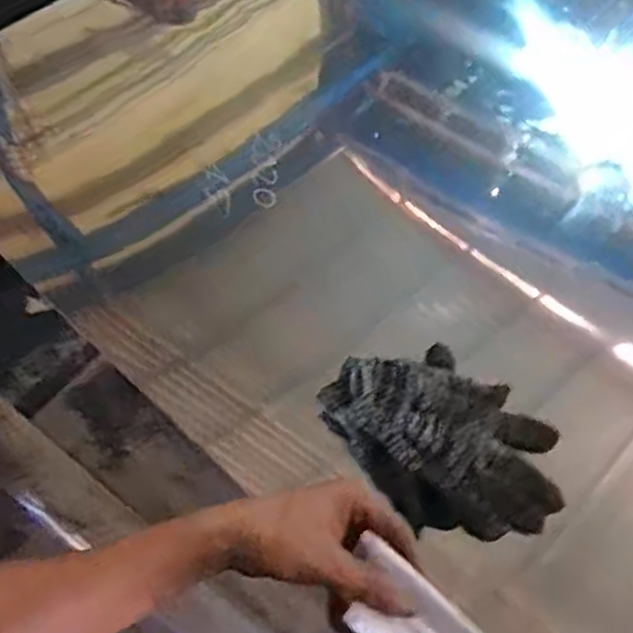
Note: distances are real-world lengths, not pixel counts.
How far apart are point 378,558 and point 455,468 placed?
203 millimetres

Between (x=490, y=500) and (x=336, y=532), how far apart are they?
23.0cm

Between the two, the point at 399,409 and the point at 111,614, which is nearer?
the point at 111,614

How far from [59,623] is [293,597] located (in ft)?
3.720

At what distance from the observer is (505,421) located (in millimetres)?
687

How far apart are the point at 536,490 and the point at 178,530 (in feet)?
1.168

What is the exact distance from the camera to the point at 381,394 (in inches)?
26.39

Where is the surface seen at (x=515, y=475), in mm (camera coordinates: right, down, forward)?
(192, 153, 666)

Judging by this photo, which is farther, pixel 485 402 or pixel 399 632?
pixel 485 402

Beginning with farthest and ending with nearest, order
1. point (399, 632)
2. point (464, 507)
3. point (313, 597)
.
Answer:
point (313, 597)
point (464, 507)
point (399, 632)

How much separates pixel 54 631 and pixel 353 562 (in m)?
0.201

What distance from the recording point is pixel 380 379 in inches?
26.55

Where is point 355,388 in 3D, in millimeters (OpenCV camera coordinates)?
(39, 71, 684)

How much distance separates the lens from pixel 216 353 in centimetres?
254.4

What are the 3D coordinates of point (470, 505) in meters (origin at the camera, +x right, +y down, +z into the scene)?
(0.145, 0.179, 0.654)

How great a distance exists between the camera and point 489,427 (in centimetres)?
68.2

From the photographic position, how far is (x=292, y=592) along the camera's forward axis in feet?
4.991

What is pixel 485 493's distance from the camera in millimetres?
659

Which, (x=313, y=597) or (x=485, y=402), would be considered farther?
(x=313, y=597)

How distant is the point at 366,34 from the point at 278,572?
1116mm

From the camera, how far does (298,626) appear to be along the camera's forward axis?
1502 millimetres

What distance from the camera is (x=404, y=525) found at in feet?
1.624

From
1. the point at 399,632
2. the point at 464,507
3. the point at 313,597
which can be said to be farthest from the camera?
the point at 313,597
